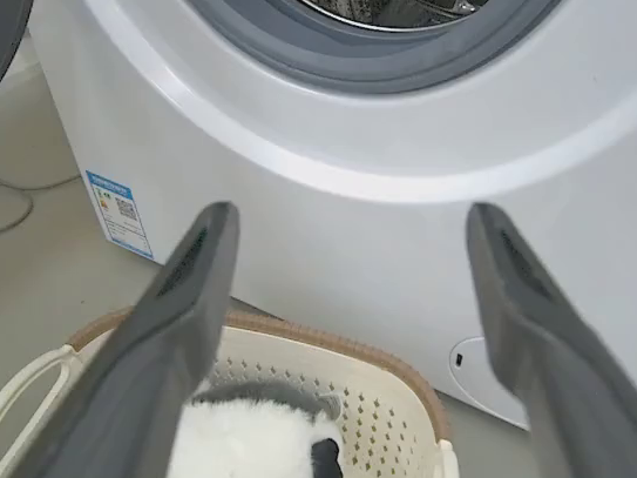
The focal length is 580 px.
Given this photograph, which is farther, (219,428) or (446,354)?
(446,354)

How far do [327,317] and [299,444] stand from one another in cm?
16.1

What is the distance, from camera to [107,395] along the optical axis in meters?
0.074

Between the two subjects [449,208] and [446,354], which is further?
[446,354]

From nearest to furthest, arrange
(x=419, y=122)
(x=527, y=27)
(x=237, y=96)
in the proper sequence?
(x=527, y=27), (x=419, y=122), (x=237, y=96)

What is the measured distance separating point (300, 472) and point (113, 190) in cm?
36.7

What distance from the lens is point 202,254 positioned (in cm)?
9.8

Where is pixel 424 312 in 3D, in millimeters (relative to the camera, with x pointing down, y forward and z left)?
(61, 487, -89)

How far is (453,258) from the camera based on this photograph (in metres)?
0.430

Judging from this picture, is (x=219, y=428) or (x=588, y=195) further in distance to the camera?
(x=219, y=428)

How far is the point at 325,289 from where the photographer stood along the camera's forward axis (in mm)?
539

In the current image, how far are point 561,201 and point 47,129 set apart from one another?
0.889 m

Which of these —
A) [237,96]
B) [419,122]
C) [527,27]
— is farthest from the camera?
[237,96]

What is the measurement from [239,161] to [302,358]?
169 mm

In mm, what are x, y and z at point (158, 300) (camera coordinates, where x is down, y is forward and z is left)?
(9, 90, 24)

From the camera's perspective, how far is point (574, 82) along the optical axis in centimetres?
31.8

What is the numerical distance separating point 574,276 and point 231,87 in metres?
0.293

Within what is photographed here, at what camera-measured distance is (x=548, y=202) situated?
1.168 ft

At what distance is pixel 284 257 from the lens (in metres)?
0.539

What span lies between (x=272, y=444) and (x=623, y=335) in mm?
254

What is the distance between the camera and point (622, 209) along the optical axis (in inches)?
13.12

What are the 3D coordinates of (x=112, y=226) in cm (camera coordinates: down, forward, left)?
(-1.7, 68.6, 24.0)

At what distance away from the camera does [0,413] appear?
0.401 m
